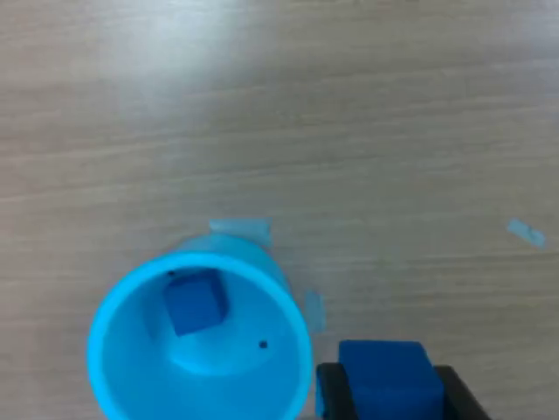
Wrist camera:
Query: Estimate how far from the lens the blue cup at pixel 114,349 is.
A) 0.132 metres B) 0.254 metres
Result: B
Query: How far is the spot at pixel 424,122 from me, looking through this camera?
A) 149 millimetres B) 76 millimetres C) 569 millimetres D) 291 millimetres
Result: D
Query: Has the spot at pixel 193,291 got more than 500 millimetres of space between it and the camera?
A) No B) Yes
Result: A
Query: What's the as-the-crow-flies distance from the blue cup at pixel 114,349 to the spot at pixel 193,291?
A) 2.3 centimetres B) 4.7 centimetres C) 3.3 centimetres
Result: B
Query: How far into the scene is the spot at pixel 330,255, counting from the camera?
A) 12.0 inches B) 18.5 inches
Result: A
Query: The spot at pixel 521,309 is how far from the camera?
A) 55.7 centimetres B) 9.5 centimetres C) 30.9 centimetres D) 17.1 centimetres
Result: C
